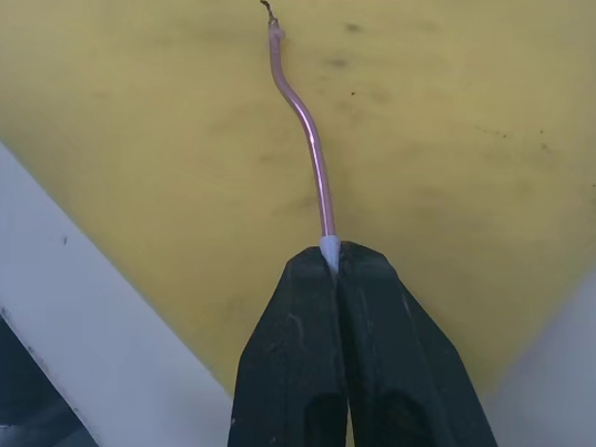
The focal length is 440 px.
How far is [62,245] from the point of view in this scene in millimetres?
123

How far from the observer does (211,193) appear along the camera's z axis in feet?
0.389

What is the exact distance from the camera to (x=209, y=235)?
0.114 metres

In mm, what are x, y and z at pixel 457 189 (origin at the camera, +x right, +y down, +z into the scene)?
(41, -9, 111)

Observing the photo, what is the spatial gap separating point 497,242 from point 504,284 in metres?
0.010

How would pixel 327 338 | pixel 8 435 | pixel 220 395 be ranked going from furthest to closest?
pixel 8 435 > pixel 220 395 > pixel 327 338

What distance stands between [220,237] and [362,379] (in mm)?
61

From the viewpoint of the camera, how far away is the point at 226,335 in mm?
106

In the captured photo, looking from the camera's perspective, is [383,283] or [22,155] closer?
[383,283]

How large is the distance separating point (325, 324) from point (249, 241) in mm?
47

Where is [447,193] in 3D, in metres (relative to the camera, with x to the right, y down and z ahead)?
(0.038, -0.008, 0.111)

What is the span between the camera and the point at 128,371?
0.359ft

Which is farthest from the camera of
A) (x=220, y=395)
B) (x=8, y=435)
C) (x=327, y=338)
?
(x=8, y=435)

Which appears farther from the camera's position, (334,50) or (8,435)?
(8,435)

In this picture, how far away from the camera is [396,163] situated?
11.5 centimetres

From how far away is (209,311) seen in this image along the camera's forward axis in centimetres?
10.8

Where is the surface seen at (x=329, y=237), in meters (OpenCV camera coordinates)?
(0.007, 0.003, 0.095)

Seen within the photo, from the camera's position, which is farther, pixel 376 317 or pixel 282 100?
pixel 282 100

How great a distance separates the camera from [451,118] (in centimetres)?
11.8

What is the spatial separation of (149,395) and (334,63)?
103 mm

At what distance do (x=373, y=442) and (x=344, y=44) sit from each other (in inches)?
4.21

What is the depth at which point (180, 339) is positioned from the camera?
4.24 inches

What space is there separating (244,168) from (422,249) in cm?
5.1
